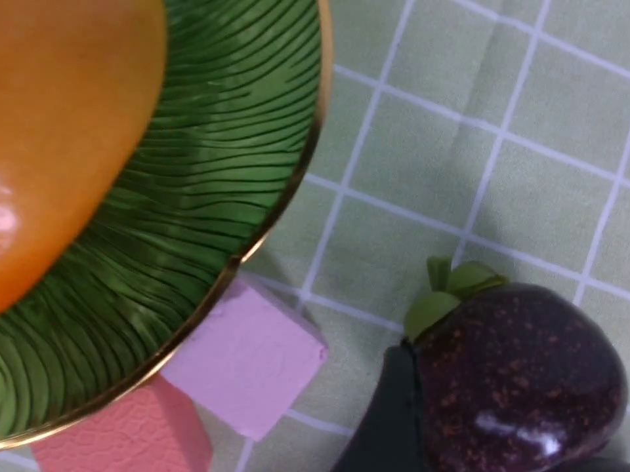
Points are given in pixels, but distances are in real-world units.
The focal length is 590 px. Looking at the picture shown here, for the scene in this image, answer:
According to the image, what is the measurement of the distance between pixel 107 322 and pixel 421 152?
119mm

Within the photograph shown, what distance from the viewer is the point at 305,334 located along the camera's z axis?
6.76 inches

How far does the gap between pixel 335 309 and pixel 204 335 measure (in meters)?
0.053

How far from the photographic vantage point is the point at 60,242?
16.2cm

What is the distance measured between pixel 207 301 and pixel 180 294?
0.015 meters

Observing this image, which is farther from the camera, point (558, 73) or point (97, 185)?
point (558, 73)

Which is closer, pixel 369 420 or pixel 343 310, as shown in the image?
pixel 369 420

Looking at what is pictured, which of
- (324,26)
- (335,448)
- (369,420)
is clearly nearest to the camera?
(369,420)

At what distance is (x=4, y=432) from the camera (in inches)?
6.31

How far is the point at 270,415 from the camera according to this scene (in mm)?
169

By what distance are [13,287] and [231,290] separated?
5.5 cm

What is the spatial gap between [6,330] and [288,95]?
10.9 cm

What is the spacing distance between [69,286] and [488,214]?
143mm

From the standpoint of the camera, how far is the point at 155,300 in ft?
0.591

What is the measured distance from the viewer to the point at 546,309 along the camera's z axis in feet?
0.509

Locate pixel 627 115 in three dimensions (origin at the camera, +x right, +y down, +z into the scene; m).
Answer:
(0.118, -0.046, 0.220)

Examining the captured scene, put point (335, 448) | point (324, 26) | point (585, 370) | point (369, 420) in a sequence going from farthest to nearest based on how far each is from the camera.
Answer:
1. point (335, 448)
2. point (324, 26)
3. point (585, 370)
4. point (369, 420)

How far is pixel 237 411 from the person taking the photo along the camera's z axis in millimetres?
167

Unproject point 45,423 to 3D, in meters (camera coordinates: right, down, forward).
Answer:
(-0.070, 0.049, 0.161)

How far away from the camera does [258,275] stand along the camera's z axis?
0.205 meters

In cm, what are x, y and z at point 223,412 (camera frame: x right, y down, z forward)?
(-2.5, 4.9, 16.7)

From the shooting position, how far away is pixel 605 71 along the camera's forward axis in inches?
8.67
